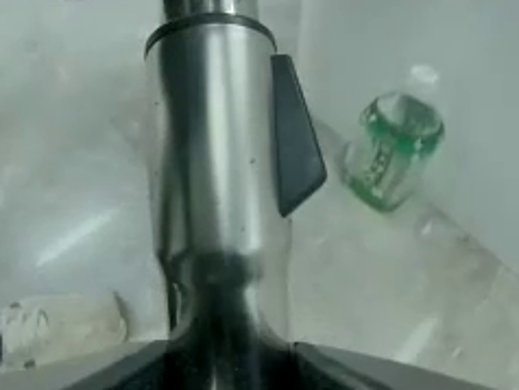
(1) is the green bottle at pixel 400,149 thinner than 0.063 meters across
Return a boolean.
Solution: False
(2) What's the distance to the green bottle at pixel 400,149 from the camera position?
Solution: The green bottle at pixel 400,149 sits about 36.6 centimeters away.
